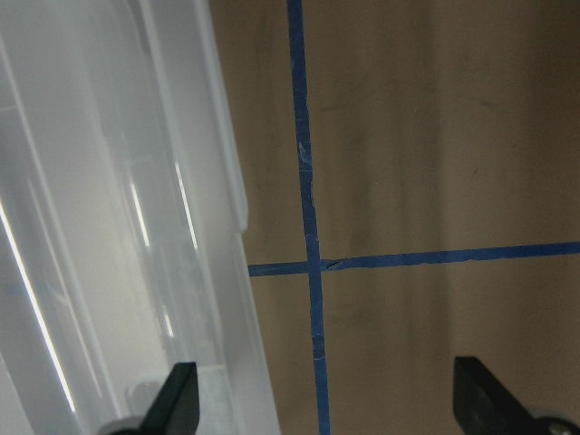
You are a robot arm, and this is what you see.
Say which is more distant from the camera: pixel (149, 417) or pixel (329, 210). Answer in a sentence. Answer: Between pixel (149, 417) and pixel (329, 210), the more distant from the lens is pixel (329, 210).
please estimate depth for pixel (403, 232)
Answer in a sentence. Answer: Pixel (403, 232) is at a depth of 322 mm.
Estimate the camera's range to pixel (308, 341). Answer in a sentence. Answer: Along the camera's viewing axis, pixel (308, 341) is 350 mm out.
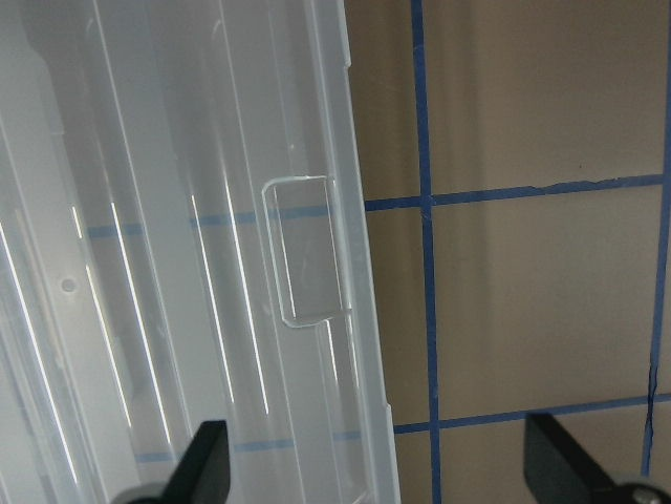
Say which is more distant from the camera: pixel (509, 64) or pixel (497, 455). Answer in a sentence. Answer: Between pixel (509, 64) and pixel (497, 455), the more distant from the lens is pixel (497, 455).
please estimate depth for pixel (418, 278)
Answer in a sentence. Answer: Pixel (418, 278) is at a depth of 476 mm.
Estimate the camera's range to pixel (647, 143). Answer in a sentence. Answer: Along the camera's viewing axis, pixel (647, 143) is 460 mm out.
